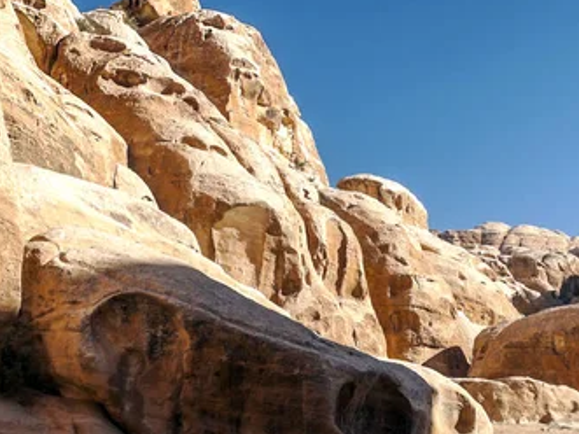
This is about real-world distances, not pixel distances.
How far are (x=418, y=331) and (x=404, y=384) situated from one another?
17391mm

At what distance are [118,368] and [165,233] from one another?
4939 millimetres

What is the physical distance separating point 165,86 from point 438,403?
1377cm

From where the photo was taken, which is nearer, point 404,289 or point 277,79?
point 404,289

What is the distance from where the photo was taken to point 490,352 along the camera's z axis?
23.8 m

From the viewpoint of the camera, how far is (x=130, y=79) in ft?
72.7

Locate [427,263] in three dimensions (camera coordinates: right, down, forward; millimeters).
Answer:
(5850, 1966, 31485)

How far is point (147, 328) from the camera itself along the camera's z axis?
28.8 ft

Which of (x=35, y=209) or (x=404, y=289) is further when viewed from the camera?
(x=404, y=289)

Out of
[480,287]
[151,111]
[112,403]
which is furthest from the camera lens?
[480,287]

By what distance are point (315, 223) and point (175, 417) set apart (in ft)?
55.3

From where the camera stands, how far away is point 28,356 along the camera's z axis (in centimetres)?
889

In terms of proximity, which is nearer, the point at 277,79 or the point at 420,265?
the point at 420,265

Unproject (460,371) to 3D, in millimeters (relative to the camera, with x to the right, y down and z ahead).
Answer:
(6467, 5840, 27912)

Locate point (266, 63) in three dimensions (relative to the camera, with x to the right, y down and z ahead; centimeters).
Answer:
(-107, -727, 3590)

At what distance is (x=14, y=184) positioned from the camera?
9.85 metres

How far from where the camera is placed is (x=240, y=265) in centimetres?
2085

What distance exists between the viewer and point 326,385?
8982 mm

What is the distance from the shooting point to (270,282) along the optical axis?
21588mm

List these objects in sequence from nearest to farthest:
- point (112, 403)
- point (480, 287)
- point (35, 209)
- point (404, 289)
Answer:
point (112, 403) < point (35, 209) < point (404, 289) < point (480, 287)

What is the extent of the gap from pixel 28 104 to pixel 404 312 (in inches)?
710

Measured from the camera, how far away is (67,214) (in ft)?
35.5

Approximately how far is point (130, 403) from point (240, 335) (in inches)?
58.0
